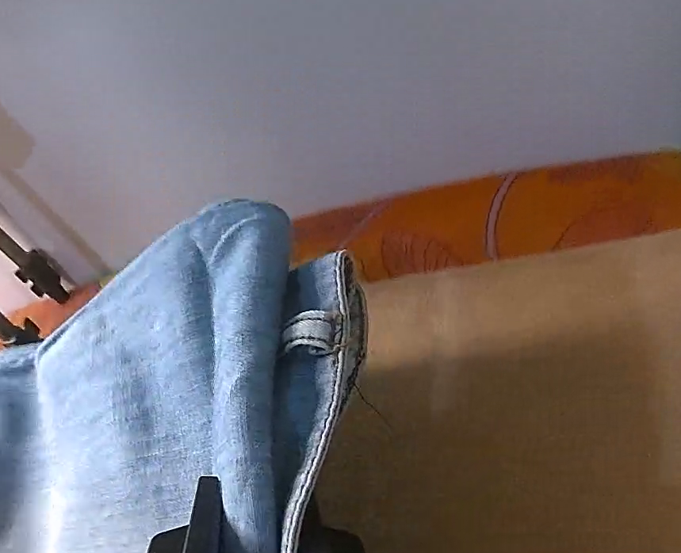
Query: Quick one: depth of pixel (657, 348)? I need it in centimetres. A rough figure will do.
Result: 19
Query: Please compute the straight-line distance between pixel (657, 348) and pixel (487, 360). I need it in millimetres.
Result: 84
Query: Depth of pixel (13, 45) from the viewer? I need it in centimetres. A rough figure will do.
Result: 23
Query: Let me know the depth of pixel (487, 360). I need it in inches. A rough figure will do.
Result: 8
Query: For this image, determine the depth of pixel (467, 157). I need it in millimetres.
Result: 301
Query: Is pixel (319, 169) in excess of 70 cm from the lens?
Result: no
